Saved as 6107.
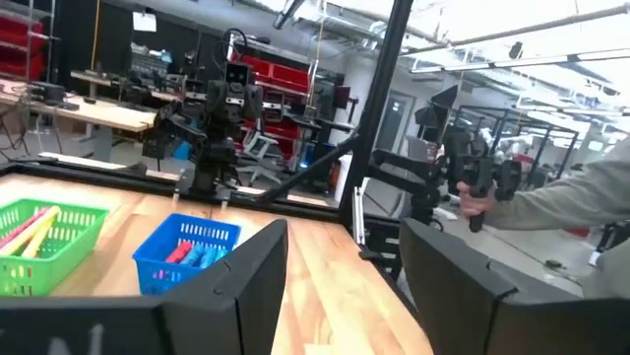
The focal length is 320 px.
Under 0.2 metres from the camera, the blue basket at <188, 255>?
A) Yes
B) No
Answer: B) No
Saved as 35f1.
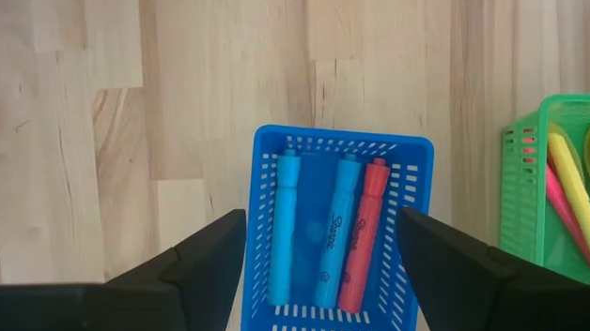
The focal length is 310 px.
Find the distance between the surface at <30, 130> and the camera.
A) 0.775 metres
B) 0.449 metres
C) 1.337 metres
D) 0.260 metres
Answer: D) 0.260 metres
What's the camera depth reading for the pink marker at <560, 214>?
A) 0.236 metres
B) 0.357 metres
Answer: A) 0.236 metres
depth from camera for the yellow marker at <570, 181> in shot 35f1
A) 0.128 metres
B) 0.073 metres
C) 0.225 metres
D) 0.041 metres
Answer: C) 0.225 metres
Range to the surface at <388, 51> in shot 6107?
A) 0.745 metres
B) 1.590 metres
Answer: A) 0.745 metres
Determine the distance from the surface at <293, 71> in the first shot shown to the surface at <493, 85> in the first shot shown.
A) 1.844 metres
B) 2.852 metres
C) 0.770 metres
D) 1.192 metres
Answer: B) 2.852 metres
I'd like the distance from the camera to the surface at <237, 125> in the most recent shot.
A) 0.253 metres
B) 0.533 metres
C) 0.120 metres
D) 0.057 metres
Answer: A) 0.253 metres
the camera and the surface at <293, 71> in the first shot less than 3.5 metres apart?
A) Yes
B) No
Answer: B) No
